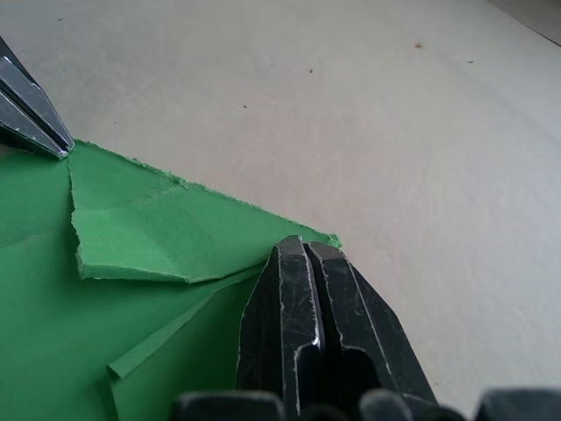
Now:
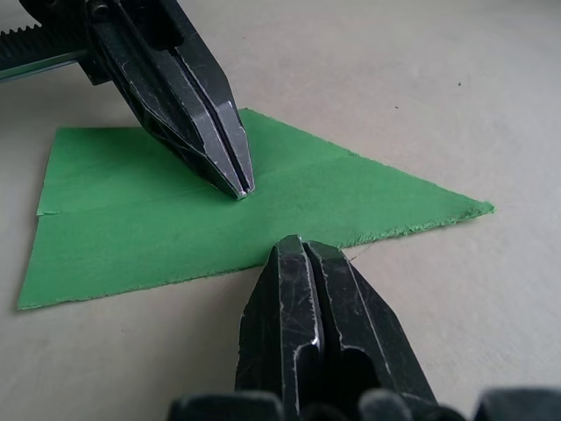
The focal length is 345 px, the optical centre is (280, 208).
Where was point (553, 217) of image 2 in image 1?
[396, 223]
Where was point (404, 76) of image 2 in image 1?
[254, 65]
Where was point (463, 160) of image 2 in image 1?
[312, 168]
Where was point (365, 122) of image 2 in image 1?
[209, 129]
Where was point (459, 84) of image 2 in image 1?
[311, 71]
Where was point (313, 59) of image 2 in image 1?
[150, 47]
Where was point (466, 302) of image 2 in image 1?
hidden
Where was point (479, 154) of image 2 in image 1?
[328, 158]
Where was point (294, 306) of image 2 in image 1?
on the gripper
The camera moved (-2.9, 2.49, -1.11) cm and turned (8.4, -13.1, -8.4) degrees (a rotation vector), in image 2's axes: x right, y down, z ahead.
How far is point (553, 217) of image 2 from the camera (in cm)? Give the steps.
Match in image 1: (396, 223)
Lens distortion: small
Without the rotation = (396, 223) rotated by (-8.4, 13.1, 8.4) degrees = (489, 305)
Parallax in y = 305 - 217 = 88 px
Pixels from centre = 305 - 208 = 97 px
Depth = (focal length * move down - pixels from centre * move ahead) / parallax = (345 * 2.49 - 97 * (-1.11)) / 88 = (859.05 - (-107.67)) / 88 = 966.72 / 88 = 11.0 cm
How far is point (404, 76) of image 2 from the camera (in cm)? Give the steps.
Match in image 1: (254, 65)
Lens distortion: small
Without the rotation = (254, 65) rotated by (-8.4, 13.1, 8.4) degrees = (350, 123)
Parallax in x = 350 - 404 = -54 px
Pixels from centre = 350 - 280 = 70 px
Depth = (focal length * move right - pixels from centre * move ahead) / parallax = (345 * (-2.9) - 70 * (-1.11)) / (-54) = (-1000.5 - (-77.7)) / (-54) = -922.8 / (-54) = 17.1 cm
